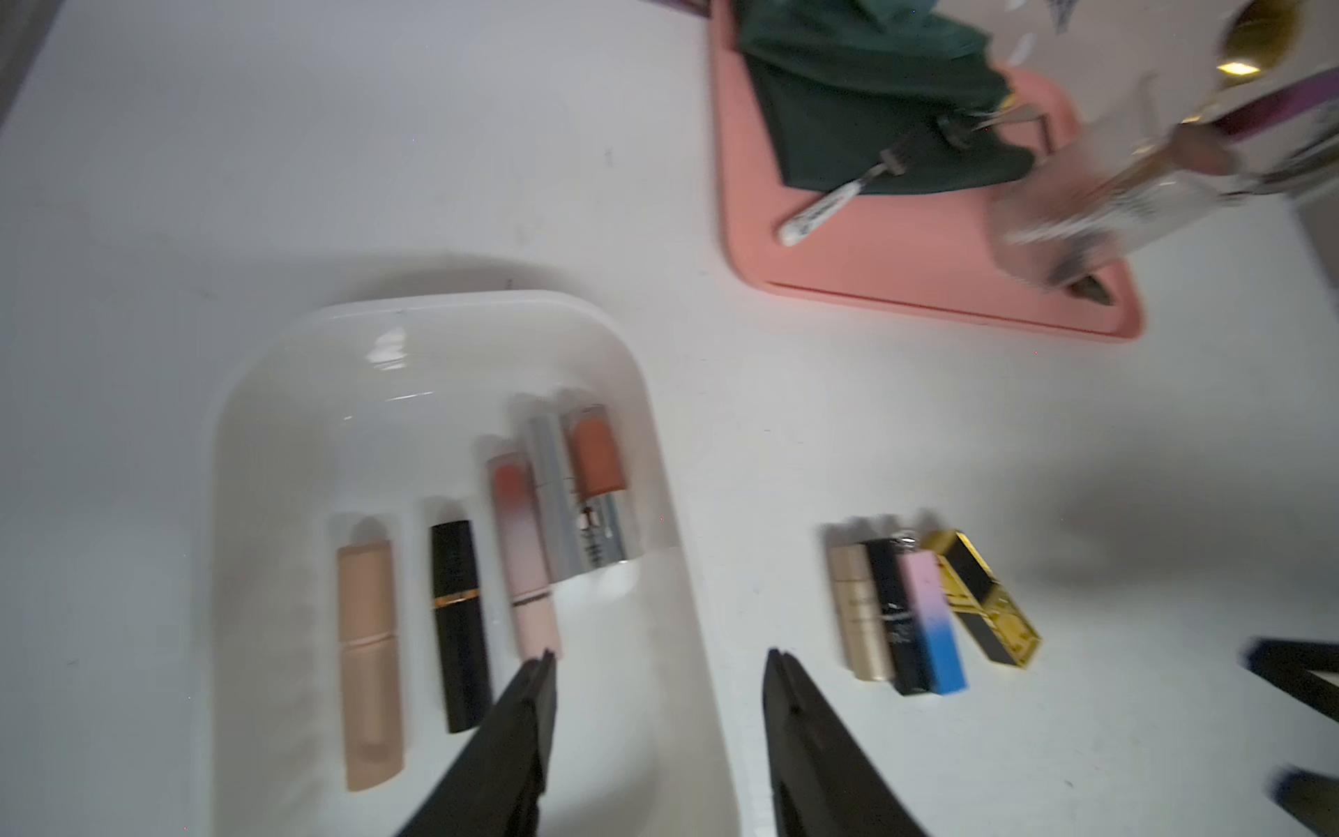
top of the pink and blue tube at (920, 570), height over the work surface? Approx. 2.1 cm
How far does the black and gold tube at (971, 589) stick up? Approx. 2.4 cm
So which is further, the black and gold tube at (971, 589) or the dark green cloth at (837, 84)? The dark green cloth
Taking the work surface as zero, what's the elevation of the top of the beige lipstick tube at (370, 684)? Approx. 2.3 cm
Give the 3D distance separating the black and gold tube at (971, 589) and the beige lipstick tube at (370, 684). Approx. 30.2 cm
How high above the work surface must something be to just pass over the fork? Approx. 1.7 cm
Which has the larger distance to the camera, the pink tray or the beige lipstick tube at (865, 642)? The pink tray
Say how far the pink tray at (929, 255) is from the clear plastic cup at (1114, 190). Approx. 10.9 cm
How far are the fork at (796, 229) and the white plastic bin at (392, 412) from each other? Approx. 26.8 cm
